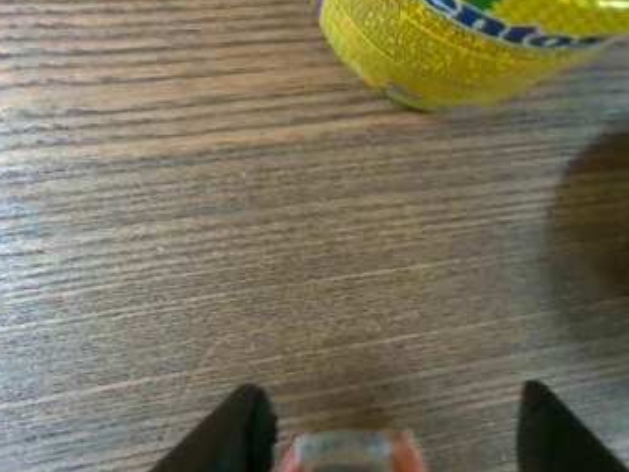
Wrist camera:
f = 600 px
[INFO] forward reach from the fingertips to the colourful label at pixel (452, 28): 1.6 cm
